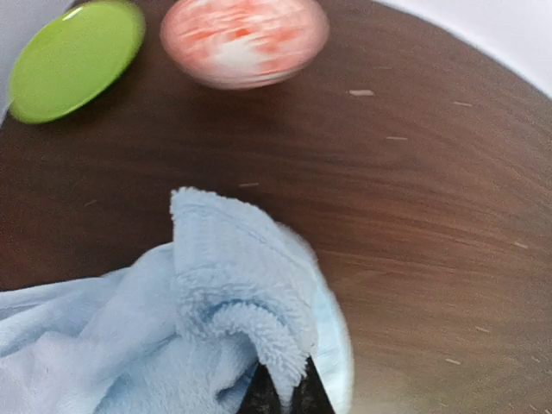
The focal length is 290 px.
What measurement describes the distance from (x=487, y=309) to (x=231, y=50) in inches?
13.50

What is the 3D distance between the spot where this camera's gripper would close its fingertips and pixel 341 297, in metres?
0.136

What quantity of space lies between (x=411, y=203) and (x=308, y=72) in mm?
159

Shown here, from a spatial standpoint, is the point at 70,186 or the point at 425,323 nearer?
the point at 70,186

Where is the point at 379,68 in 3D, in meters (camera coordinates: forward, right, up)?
(0.275, 0.103, 0.159)

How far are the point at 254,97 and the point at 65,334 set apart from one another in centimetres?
24.7

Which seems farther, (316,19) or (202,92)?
(316,19)

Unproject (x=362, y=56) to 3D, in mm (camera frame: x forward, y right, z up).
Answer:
(275, 86, 172)

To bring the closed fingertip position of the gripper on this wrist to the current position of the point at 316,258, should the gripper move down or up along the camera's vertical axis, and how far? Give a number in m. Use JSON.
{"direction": "up", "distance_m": 0.020}

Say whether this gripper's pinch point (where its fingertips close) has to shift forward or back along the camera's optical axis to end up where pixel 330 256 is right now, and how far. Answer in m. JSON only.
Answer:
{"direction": "forward", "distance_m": 0.133}

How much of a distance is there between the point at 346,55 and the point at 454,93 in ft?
0.482

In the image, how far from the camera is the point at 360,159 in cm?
24.7

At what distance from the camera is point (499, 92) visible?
1.040 feet

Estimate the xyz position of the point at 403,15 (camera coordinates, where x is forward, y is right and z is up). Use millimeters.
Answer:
(310, 164, 275)

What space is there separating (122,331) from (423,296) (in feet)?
0.779

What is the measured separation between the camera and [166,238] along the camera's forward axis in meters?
0.207

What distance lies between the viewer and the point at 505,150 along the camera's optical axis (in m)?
0.293

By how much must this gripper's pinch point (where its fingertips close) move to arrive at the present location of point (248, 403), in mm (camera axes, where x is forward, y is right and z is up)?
(-30, -10, 6)

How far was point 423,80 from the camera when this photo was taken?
0.285m

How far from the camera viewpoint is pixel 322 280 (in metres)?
0.221

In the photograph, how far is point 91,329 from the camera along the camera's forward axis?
0.151m

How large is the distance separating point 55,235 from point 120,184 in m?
0.073

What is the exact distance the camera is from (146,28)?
0.784 ft

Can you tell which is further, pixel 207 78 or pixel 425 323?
pixel 425 323

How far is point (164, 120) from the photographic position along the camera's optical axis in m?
0.224
